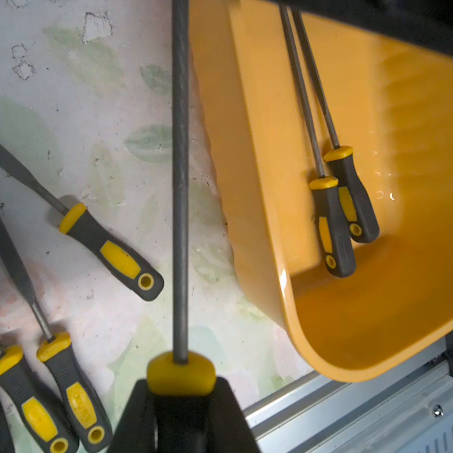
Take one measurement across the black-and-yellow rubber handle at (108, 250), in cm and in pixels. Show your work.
Physical size ≈ 6.0 cm
Endpoints: (67, 213), (158, 294)
Apparent size = √((158 - 67)² + (294 - 213)²) = 122 px
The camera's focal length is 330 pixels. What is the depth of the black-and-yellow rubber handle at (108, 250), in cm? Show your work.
Depth = focal length · physical size / apparent size = 330 · 6.0 / 122 = 16.2 cm
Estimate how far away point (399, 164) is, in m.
0.234
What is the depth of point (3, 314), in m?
0.162
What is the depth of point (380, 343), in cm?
17.9
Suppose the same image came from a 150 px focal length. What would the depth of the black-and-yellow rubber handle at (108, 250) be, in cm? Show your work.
Depth = focal length · physical size / apparent size = 150 · 6.0 / 122 = 7.4 cm
